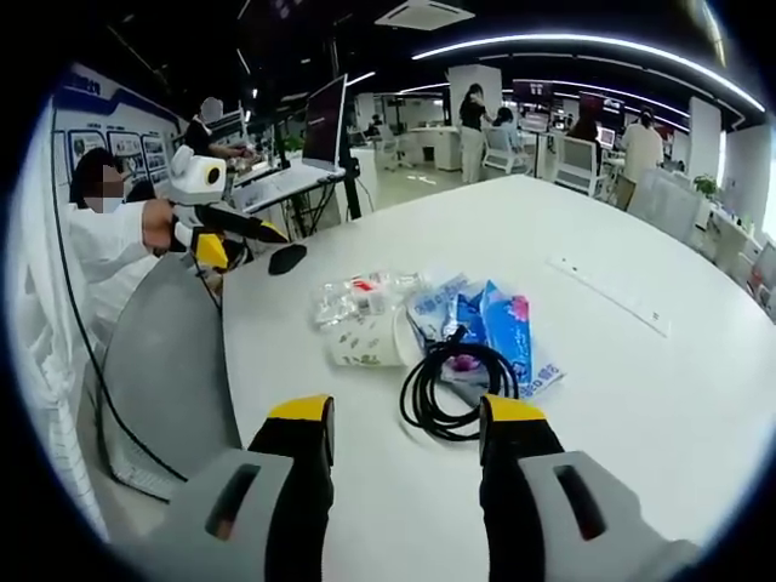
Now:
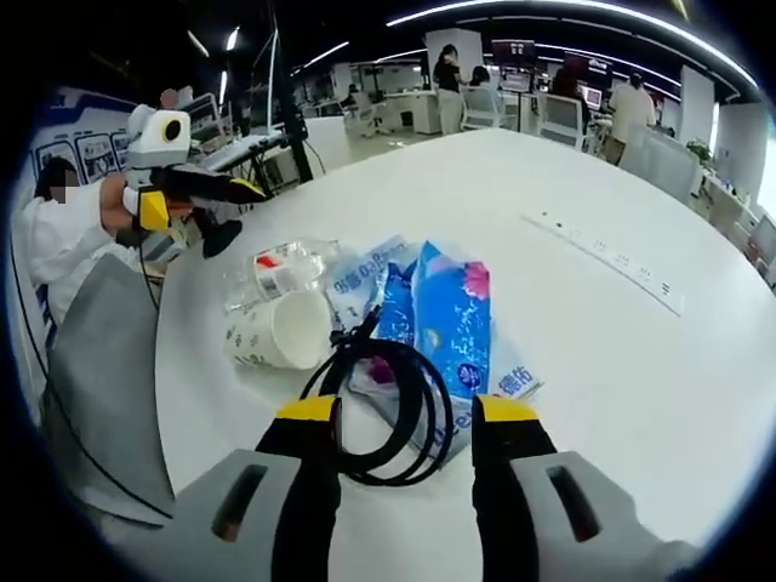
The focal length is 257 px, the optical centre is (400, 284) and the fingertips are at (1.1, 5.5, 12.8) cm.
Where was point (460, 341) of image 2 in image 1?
[513, 347]
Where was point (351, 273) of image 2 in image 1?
[428, 300]
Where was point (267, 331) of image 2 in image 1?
[388, 336]
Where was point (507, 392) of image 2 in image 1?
[543, 379]
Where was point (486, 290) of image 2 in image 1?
[526, 315]
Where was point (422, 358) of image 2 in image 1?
[497, 353]
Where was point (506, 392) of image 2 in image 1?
[542, 379]
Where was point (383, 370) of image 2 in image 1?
[466, 365]
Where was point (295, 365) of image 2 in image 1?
[402, 363]
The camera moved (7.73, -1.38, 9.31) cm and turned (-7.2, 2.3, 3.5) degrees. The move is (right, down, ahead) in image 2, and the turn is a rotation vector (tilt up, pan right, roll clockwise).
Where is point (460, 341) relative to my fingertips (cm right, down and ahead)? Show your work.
In image 1: (513, 347)
Lens distortion: too large to triangulate
Depth ~ 19.2 cm
Right of the camera ~ 4.6 cm
Down from the camera ~ 4.4 cm
From the fingertips = (right, down, depth) - fingertips = (4.6, 4.4, 19.2) - (1.1, 5.5, 12.8) = (3.5, -1.1, 6.4) cm
Would closing now pinch that exact spot? no
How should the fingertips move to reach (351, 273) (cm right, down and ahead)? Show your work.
In image 1: (428, 300)
Lens distortion: small
Corrected for the turn = (428, 300) rotated by (7.2, -2.3, -3.5) degrees = (418, 266)
Disparity in x = 418 - 351 = 67 px
Pixels from centre = 418 - 400 = 18 px
Depth = (focal length * move right - pixels from centre * move ahead) / disparity = (257 * 7.73 - 18 * 9.31) / 67 = (1986.61 - 167.58) / 67 = 1819.03 / 67 = 27.1 cm
Right of the camera = (x - centre x) * depth / focal length = (351 - 400) * 27.1 / 257 = -5.2 cm
Down from the camera = (y - centre y) * depth / focal length = (273 - 284) * 27.1 / 257 = -1.2 cm
From the fingertips = (right, down, depth) - fingertips = (-5.2, -1.2, 27.1) - (1.1, 5.5, 12.8) = (-6.3, -6.7, 14.3) cm
Would closing now pinch that exact spot? no
